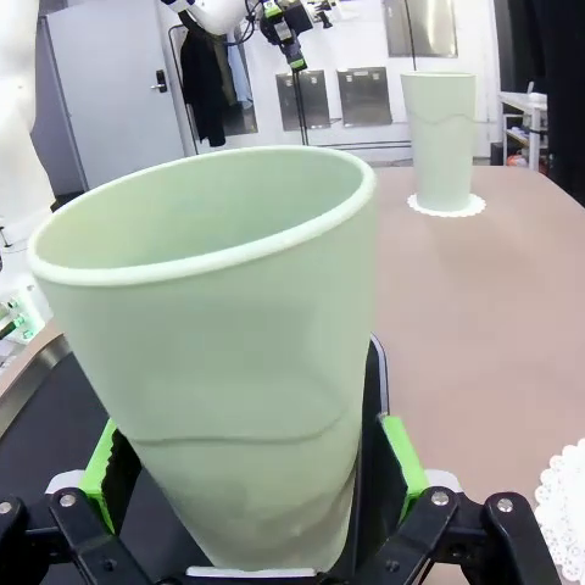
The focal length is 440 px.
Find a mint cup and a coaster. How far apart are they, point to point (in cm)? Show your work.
Mint cup: at (207, 280), depth ≈ 7.0 cm
Coaster: at (478, 204), depth ≈ 47.5 cm
Gap in the image plane ≈ 30.5 cm
Depth gap = 47.5 - 7.0 = 40.5 cm
Distance = √(gap in the image plane² + depth gap²) = √(30.5² + 40.5²) = 50.7 cm
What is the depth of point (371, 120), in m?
3.503
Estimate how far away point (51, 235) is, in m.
0.106
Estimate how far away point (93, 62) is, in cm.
347.9
